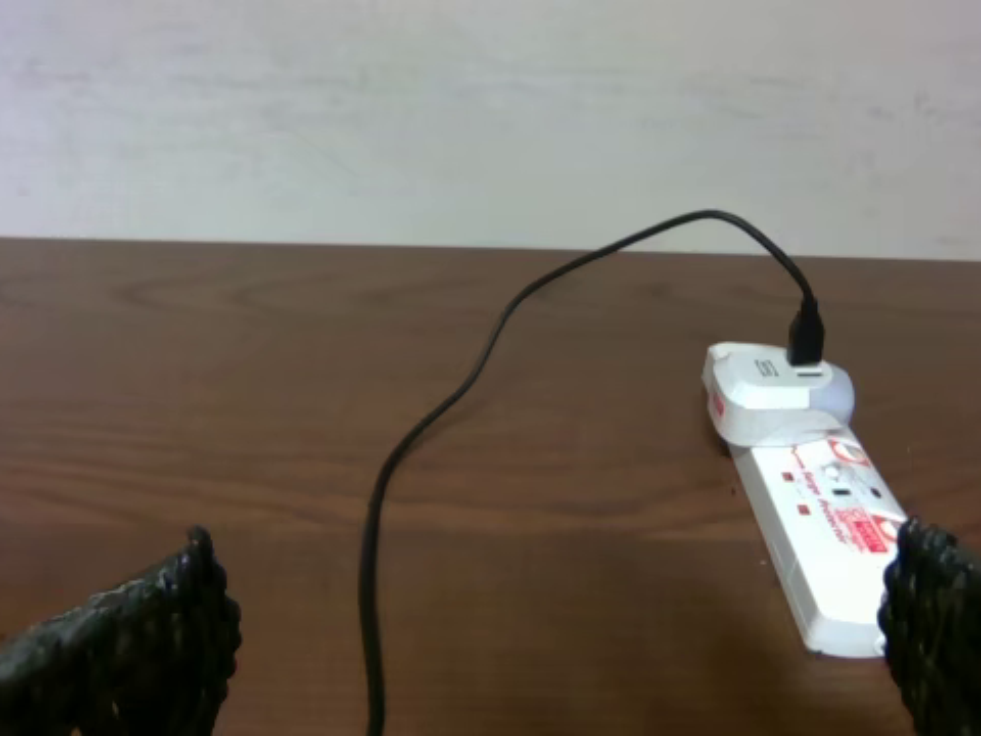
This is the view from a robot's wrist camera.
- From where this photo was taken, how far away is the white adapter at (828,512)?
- 0.302 m.
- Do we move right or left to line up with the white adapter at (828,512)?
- Right.
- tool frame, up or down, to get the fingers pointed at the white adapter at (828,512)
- Down.
